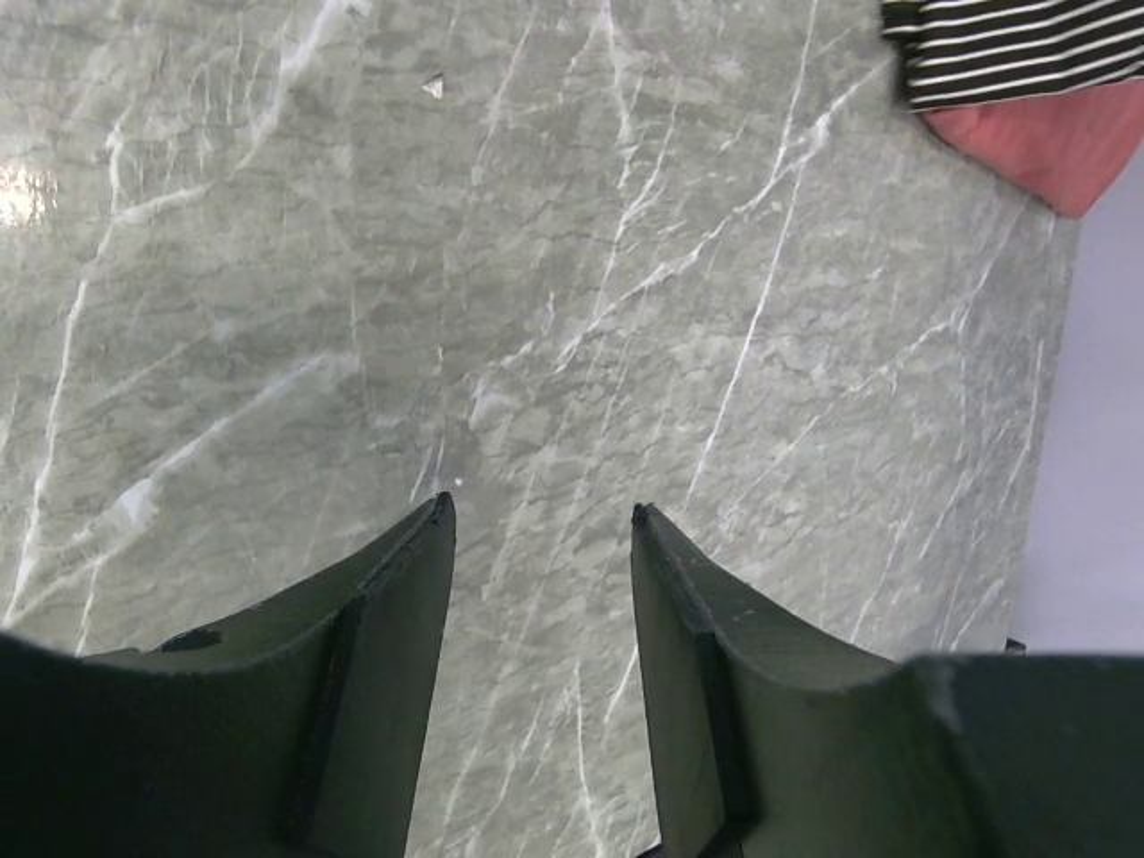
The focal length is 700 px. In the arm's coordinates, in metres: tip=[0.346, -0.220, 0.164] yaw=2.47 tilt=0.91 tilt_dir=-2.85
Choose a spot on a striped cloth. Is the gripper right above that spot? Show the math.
Striped cloth: at (971, 52)
Going straight down, the gripper lands at: (328, 422)
Gap right in the picture ~ 0.356 m
Gap up in the picture ~ 0.191 m
Picture right, in the arm's axes = (cos(yaw), sin(yaw)) = (cos(2.47), sin(2.47)) = (-0.783, 0.622)
Picture up, in the arm's axes = (-sin(yaw), cos(yaw)) = (-0.622, -0.783)
Move = gap right * picture right + gap up * picture up = 0.356 * (-0.783, 0.622) + 0.191 * (-0.622, -0.783) = (-0.398, 0.072) m
New position = tip + move = (0.346, -0.220) + (-0.398, 0.072) = (-0.052, -0.148) m
Distance to move = sqrt((-0.398)**2 + 0.072**2) = 0.404 m
Lined up (within 0.02 m)? 0.404 >= 0.02, so no
